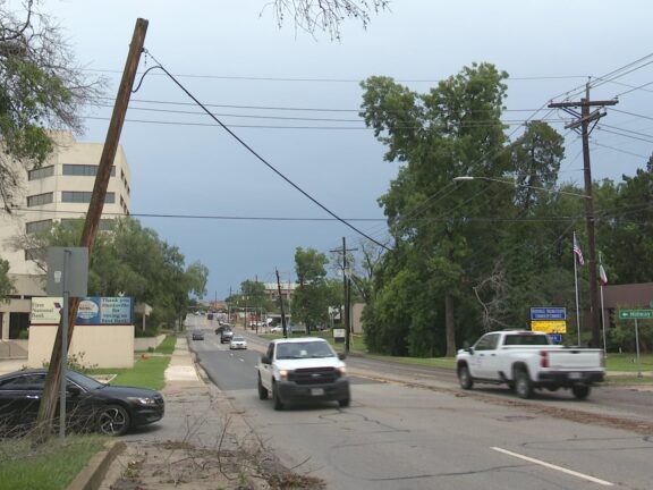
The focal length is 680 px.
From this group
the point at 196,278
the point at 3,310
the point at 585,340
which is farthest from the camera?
the point at 196,278

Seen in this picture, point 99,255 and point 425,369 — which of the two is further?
point 99,255

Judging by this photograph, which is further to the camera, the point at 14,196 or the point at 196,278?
the point at 196,278

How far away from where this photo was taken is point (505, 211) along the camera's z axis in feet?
171

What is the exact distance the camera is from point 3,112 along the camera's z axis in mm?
9344

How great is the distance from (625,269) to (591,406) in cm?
4744

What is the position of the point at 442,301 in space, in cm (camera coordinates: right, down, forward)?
(917, 444, 5478)

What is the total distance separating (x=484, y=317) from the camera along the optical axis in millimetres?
48529

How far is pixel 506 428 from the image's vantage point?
12628 mm

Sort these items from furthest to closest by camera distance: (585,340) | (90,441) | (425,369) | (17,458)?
(585,340) → (425,369) → (90,441) → (17,458)

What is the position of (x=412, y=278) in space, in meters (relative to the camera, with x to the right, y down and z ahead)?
(6.84, 2.68, 55.35)

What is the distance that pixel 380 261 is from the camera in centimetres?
7586

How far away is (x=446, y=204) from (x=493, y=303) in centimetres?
775

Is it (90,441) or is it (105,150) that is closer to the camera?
(90,441)

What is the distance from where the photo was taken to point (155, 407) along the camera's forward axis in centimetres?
1311

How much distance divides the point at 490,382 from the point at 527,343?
1724 millimetres

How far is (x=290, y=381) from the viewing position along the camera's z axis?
16.2m

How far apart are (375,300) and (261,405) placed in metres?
43.9

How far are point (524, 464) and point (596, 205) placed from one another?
2221 inches

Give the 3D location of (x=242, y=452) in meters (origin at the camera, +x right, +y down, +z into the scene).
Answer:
(-1.27, 3.12, 10.27)

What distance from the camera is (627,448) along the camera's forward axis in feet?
33.8

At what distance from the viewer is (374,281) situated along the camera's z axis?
229ft

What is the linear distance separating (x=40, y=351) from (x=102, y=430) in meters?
26.2
